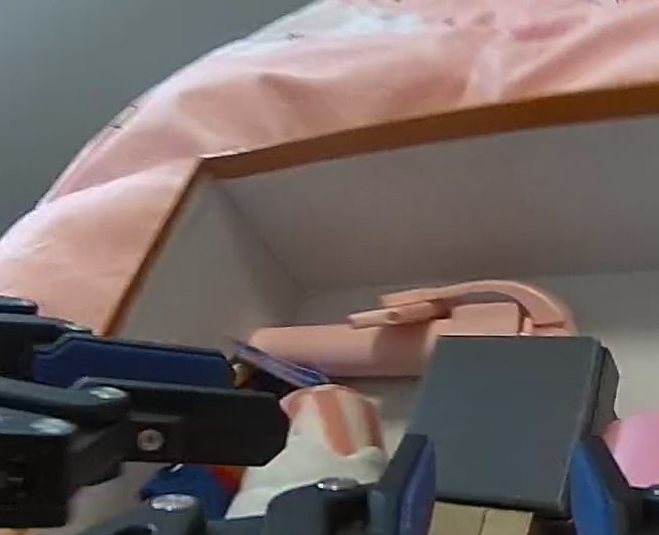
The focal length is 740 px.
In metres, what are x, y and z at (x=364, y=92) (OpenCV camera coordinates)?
(0.021, -0.115, 0.484)

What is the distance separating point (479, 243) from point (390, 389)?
0.282 ft

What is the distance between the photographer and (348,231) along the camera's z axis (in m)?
0.400

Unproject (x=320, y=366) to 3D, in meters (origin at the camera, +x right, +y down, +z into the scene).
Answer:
(-0.005, 0.051, 0.392)

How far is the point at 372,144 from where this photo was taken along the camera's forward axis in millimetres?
342

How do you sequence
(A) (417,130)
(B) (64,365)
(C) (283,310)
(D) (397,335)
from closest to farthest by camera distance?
(B) (64,365)
(A) (417,130)
(D) (397,335)
(C) (283,310)

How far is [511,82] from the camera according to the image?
45.1 cm

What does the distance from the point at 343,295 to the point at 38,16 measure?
1.221 m

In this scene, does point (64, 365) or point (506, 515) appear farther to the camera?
point (506, 515)

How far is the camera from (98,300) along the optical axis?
383 mm

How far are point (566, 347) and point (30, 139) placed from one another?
137.8cm

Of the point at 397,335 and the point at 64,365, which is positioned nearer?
the point at 64,365

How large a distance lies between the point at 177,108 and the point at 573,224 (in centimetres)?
27.0

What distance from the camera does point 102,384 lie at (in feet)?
0.533

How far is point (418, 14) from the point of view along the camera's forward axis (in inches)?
25.15

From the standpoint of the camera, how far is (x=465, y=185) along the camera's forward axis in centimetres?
34.1

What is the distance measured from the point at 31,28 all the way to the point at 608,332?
1.370 meters

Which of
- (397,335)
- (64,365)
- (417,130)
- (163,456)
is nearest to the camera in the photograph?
(163,456)

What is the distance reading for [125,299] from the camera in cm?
35.0

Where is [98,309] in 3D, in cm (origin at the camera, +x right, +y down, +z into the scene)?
(-12.2, 2.1, 38.0)

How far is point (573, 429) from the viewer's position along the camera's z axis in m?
0.252

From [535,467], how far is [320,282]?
220 mm

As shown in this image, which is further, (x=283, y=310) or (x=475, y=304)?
(x=283, y=310)
